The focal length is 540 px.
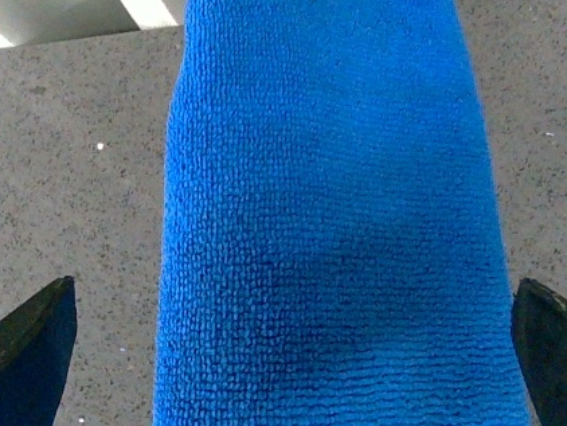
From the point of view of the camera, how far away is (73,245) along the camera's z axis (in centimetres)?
33.1

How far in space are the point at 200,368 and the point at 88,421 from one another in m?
0.200

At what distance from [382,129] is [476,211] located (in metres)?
0.038

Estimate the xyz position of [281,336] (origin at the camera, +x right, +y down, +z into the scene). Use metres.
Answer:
(-0.001, 0.031, 0.135)

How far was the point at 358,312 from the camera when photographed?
14.4cm

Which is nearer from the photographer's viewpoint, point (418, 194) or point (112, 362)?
point (418, 194)

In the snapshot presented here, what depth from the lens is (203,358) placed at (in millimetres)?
132

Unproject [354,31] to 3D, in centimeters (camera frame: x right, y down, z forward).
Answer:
(2.3, -6.1, 17.9)

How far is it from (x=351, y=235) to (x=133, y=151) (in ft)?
0.761

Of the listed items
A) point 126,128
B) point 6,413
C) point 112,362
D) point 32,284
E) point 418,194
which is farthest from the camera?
point 126,128

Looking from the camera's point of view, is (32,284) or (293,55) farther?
(32,284)

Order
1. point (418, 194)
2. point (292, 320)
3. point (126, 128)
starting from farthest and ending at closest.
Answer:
point (126, 128)
point (418, 194)
point (292, 320)

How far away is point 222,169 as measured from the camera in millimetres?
146

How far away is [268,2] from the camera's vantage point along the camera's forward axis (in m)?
0.169

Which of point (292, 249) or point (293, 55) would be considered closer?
point (292, 249)

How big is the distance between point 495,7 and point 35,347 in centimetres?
34.2

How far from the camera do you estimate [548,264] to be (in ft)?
0.935

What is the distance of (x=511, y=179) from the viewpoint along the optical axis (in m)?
0.302

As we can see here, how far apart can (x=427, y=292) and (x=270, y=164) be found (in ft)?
0.184

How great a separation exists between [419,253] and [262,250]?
0.047 meters

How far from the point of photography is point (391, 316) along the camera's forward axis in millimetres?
147

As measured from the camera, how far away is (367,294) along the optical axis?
0.147 metres

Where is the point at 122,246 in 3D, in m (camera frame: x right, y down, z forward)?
(-0.099, 0.021, 0.324)
